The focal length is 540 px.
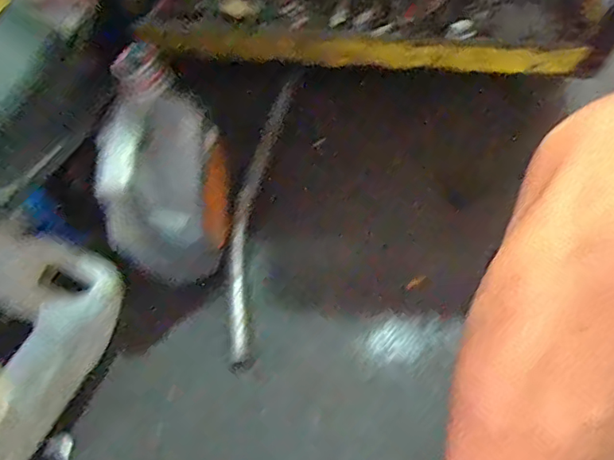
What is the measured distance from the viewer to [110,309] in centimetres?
67.1

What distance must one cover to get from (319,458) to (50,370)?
0.328 m

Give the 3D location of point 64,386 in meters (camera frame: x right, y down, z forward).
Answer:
(-0.273, 0.177, 0.607)

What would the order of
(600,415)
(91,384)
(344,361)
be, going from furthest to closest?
(344,361), (91,384), (600,415)

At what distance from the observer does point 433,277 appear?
0.789 m

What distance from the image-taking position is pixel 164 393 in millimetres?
662

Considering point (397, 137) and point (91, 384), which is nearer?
point (91, 384)

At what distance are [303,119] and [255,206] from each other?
151mm

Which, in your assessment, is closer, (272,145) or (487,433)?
(487,433)

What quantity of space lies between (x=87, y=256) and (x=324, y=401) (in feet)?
1.151

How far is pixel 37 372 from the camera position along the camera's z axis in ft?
1.937

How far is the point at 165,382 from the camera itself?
2.195 feet

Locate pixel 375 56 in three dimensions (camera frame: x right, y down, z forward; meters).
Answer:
(0.101, -0.260, 0.798)

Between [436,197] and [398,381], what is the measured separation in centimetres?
27.8

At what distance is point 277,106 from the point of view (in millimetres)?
799

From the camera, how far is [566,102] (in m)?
0.773

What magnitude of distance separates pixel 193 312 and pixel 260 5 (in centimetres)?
47.4

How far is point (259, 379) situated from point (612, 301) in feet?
1.841

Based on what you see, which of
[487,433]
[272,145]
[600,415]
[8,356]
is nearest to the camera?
[600,415]

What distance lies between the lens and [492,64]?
78.0 centimetres

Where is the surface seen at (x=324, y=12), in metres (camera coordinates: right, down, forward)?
(0.026, -0.332, 0.816)

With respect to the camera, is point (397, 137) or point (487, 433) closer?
point (487, 433)

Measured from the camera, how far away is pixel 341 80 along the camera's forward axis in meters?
0.801
